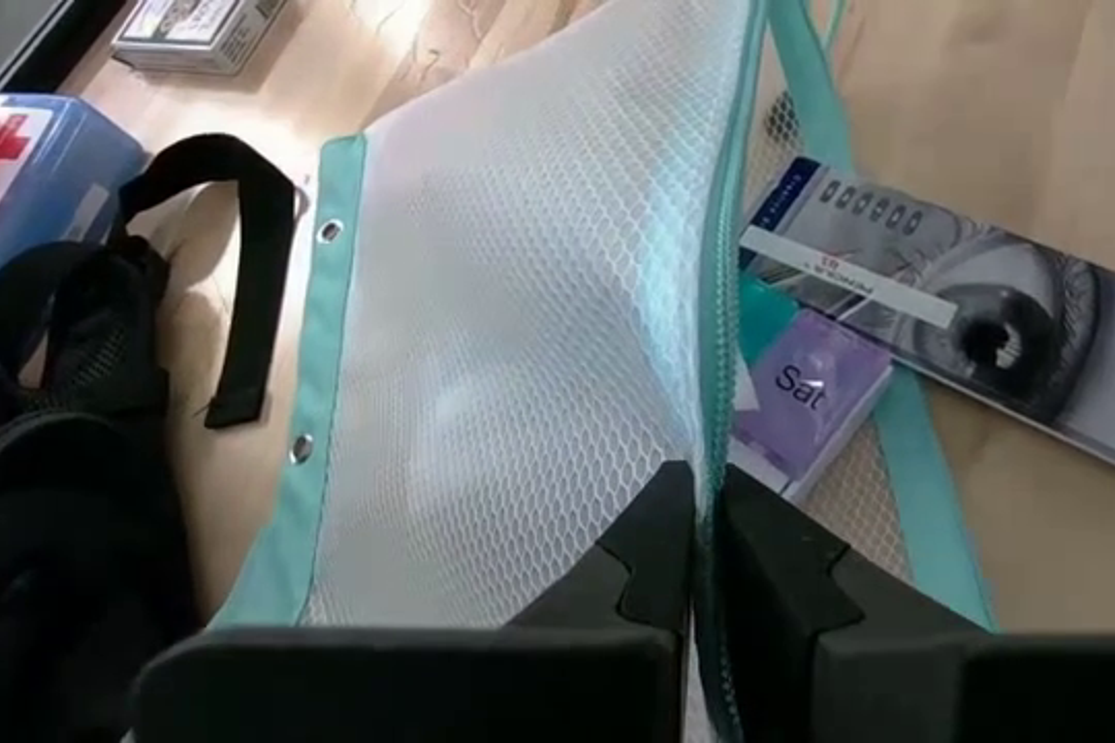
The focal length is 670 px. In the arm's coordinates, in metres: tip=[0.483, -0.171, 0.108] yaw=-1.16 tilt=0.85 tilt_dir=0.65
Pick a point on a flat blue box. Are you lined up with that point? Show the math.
Flat blue box: pixel (1049, 339)
Going straight down, the gripper lands at: (767, 594)
Error right in the image ~ 0.093 m
Error up in the image ~ 0.070 m
Image right, in the arm's axes = (cos(yaw), sin(yaw)) = (cos(-1.16), sin(-1.16)) = (0.399, -0.917)
Image up, in the arm's axes = (-sin(yaw), cos(yaw)) = (0.917, 0.399)
Move = error right * image right + error up * image up = 0.093 * (0.399, -0.917) + 0.070 * (0.917, 0.399) = (0.101, -0.057) m
Target = tip + move = (0.483, -0.171) + (0.101, -0.057) = (0.584, -0.228) m
Distance to move = sqrt(0.101**2 + (-0.057)**2) = 0.116 m
Lined up (within 0.02 m)? 0.116 >= 0.02, so no
